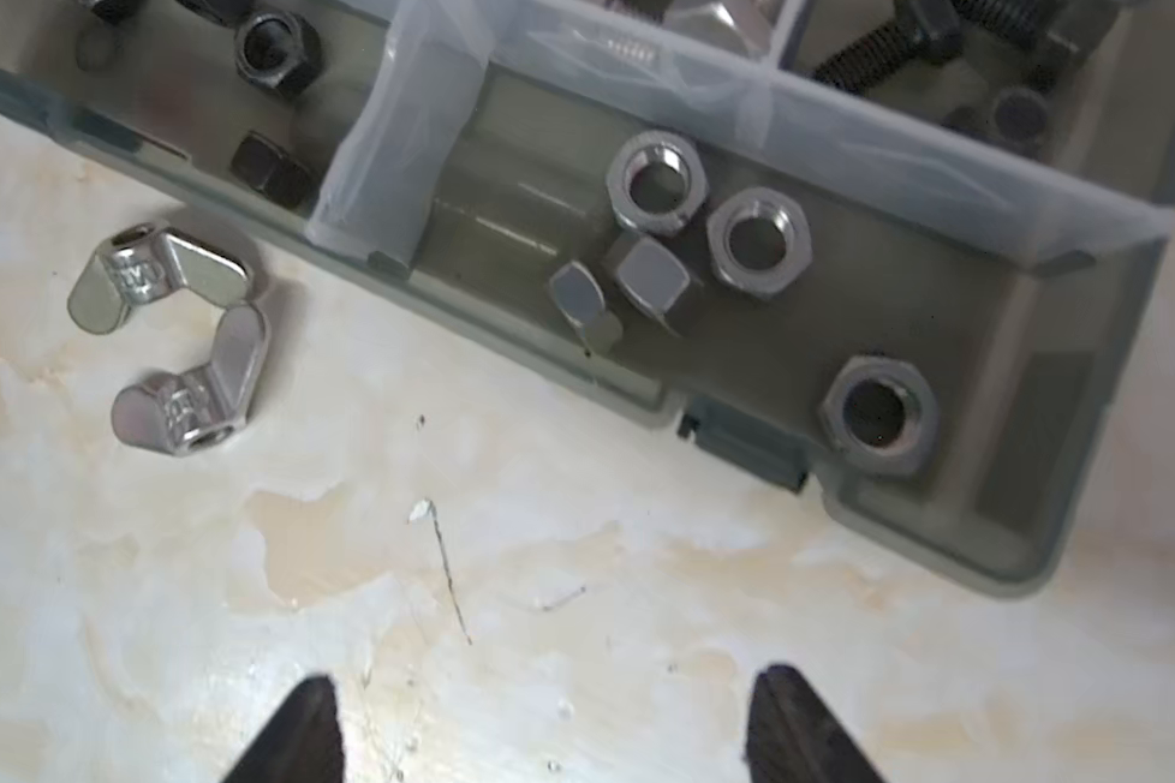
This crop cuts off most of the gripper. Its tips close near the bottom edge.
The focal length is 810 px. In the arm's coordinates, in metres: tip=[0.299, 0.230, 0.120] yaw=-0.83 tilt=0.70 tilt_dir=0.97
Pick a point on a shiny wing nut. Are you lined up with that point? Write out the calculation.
Shiny wing nut: pixel (171, 412)
Spot straight below the gripper: (643, 593)
Offset right in the picture ≈ -0.118 m
Offset up in the picture ≈ 0.040 m
Picture right, in the arm's axes = (cos(yaw), sin(yaw)) = (cos(-0.83), sin(-0.83)) = (0.675, -0.738)
Picture up, in the arm's axes = (-sin(yaw), cos(yaw)) = (0.738, 0.675)
Move = offset right × picture right + offset up × picture up = -0.118 × (0.675, -0.738) + 0.040 × (0.738, 0.675) = (-0.050, 0.114) m
Target = tip + move = (0.299, 0.230) + (-0.050, 0.114) = (0.249, 0.344) m
Distance to move = √((-0.050)² + 0.114²) = 0.124 m
Lined up (within 0.02 m)? 0.124 ≥ 0.02, so no
